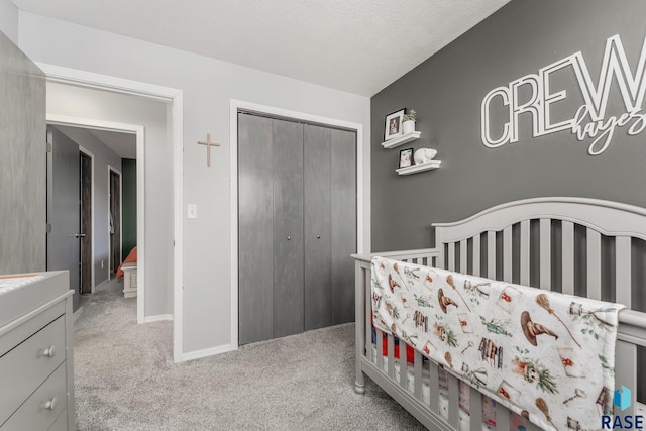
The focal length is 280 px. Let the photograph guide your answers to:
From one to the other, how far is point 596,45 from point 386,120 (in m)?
1.44

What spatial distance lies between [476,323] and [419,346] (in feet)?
1.05

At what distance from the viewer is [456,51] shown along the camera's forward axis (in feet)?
6.32

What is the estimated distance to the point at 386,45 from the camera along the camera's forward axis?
6.57 ft

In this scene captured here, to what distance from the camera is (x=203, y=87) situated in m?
2.12

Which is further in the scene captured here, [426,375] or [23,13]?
[23,13]

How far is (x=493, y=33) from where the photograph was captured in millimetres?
1694

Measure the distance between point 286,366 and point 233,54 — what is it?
234cm

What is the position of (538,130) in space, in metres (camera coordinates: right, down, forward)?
(1.15, -0.45, 1.47)

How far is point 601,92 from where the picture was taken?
4.08 ft

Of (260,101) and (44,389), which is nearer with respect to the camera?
(44,389)

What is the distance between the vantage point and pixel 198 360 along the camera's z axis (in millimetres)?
2023

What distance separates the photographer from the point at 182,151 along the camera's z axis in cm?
204

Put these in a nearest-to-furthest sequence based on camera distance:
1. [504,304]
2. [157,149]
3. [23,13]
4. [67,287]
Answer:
[504,304], [67,287], [23,13], [157,149]

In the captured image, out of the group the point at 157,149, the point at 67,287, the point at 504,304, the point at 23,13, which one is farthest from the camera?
the point at 157,149

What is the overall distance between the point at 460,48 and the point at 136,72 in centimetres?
226

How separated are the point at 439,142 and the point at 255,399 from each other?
6.87ft

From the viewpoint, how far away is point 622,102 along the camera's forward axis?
1180mm

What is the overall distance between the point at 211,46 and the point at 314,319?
2.38 metres

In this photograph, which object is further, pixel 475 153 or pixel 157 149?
pixel 157 149

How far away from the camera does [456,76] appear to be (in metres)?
1.93

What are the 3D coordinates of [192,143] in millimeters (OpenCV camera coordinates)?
(-987, -541, 2076)

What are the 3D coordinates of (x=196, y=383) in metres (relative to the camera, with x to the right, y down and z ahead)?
(-0.81, 1.07, 1.75)
